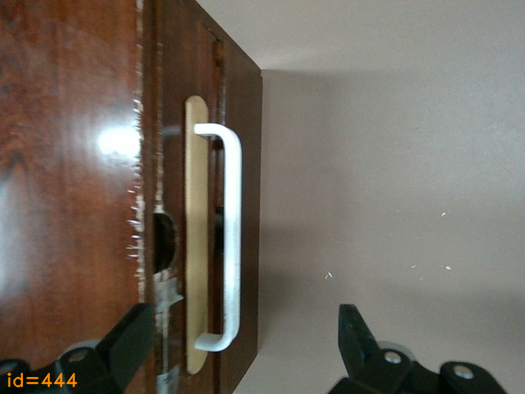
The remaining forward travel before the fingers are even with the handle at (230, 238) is 61 mm.
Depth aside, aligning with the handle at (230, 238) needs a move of 14 mm left and 31 mm up.
